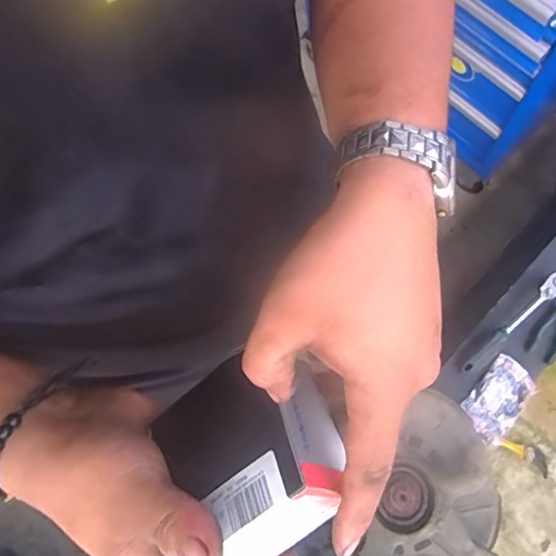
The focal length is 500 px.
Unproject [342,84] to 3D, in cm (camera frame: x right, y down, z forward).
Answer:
(3.5, -10.4, 25.2)

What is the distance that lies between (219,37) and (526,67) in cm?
82.8

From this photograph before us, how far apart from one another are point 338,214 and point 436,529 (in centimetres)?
63.8

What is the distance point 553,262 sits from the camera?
0.872 meters

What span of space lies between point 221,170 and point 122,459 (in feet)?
0.486

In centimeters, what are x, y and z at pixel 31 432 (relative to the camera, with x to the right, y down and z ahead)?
(-12.1, 7.5, 27.9)

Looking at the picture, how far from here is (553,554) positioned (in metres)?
1.216

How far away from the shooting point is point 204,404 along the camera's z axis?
341mm

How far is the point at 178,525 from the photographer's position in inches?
9.22

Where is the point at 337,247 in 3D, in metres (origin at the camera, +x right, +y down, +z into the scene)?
(0.027, -0.014, 0.212)

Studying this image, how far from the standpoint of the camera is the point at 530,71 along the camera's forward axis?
829 millimetres

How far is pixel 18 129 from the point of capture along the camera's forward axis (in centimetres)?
19.3

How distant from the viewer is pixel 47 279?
28.2 centimetres

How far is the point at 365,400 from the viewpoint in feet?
0.704

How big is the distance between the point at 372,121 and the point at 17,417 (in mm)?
234

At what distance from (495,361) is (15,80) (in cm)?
84.5

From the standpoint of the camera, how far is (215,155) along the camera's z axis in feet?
0.824
